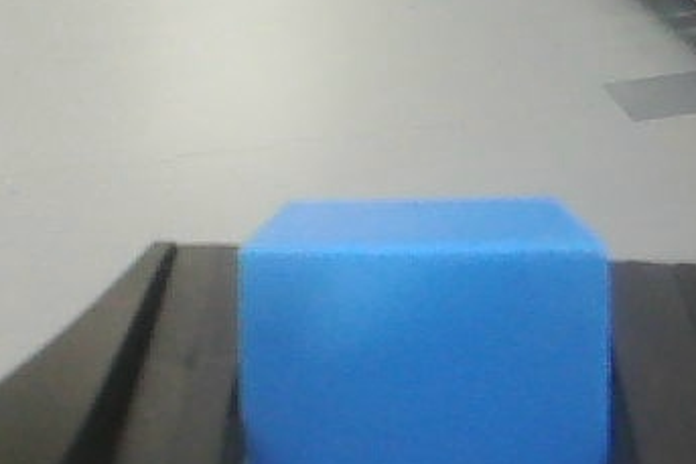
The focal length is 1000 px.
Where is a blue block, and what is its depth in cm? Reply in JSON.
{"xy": [427, 339], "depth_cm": 9.4}
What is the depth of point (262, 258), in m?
0.094
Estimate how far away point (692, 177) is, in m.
1.720
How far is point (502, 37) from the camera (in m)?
2.071
